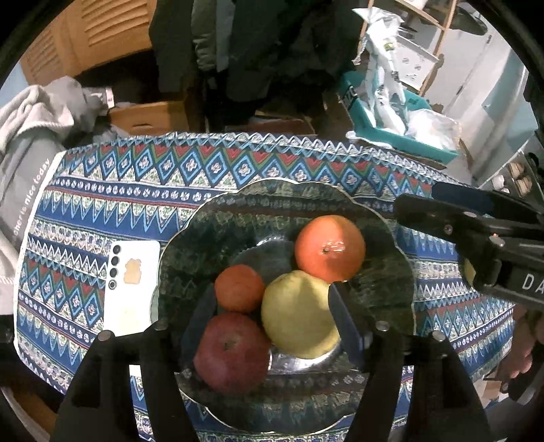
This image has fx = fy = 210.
is the small tangerine near [240, 288] nearer to camera compared to the red apple near [232, 352]
Return a boolean.
false

Depth ordering question: the yellow apple near [298, 323] in front of the white phone near [131, 286] relative to the camera? Return a boolean.
true

How far does the point at [260, 188] sit from the point at [402, 268]?
6.4 inches

What is the distance between the small tangerine near [240, 288] and the white phone near [131, 286], measured point to point?
5.2 inches

The point at [327, 105] or the dark patterned plate near [238, 211]: which one is farther away from the camera?
the point at [327, 105]

